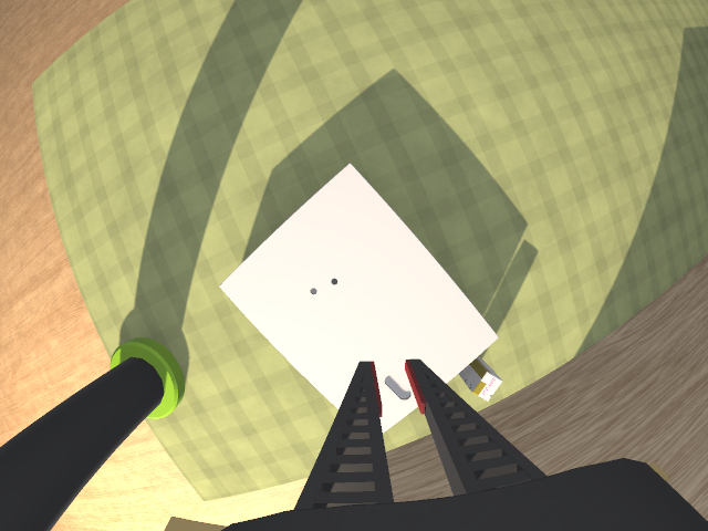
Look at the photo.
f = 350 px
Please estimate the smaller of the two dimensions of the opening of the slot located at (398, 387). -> roughly 1.1cm
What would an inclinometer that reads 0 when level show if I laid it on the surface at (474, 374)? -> roughly 90 deg
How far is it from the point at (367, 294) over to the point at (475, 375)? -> roughly 12.2cm
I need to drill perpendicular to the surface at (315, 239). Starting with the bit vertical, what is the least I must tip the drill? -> roughly 0 deg
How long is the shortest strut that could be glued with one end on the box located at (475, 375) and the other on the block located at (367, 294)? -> roughly 1.4cm
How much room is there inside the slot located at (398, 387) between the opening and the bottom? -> roughly 0.3cm
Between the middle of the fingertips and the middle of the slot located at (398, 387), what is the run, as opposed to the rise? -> roughly 8.3cm
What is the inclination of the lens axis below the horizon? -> roughly 84 deg
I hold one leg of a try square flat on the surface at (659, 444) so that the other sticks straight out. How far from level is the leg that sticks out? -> roughly 0 deg
